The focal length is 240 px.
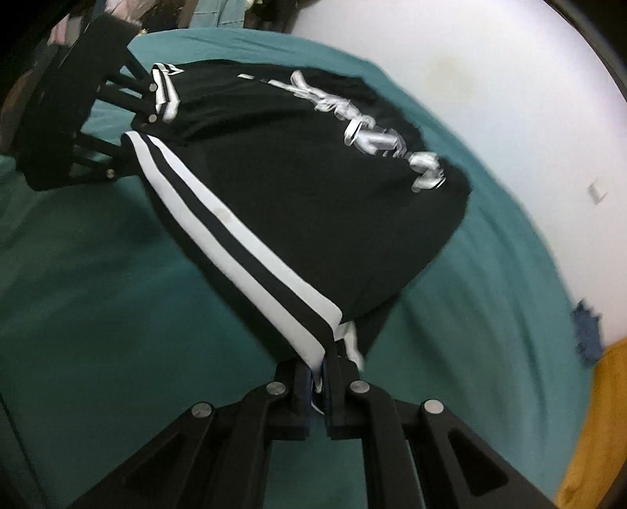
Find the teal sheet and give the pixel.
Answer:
[98, 281]

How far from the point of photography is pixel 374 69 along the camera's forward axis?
0.819 m

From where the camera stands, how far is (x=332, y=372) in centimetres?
8.9

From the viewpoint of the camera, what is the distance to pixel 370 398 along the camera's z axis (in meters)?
0.070

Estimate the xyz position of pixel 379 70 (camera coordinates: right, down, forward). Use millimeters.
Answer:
(321, -962, 838)

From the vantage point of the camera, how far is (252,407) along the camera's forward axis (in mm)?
65

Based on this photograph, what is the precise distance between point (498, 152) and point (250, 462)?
1088mm

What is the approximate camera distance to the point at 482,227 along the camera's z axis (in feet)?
1.237

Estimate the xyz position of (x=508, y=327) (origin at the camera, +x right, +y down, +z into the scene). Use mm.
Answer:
(295, 88, 266)

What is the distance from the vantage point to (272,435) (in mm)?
63

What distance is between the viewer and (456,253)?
0.955 ft

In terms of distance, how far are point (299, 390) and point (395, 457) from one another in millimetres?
44

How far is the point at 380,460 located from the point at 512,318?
385mm

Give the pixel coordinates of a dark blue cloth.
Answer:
[588, 333]

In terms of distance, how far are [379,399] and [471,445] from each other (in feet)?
0.119

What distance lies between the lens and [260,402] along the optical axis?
0.223 ft

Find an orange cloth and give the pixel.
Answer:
[600, 423]
